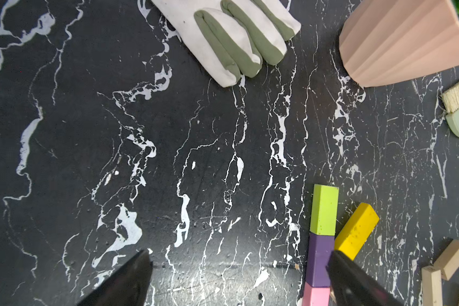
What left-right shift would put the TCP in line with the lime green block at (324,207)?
10.7 cm to the right, roughly.

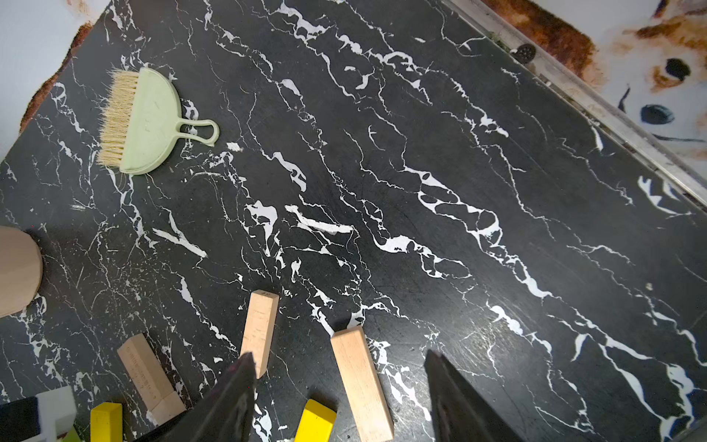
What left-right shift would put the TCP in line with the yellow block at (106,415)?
27.0 cm to the left, roughly.

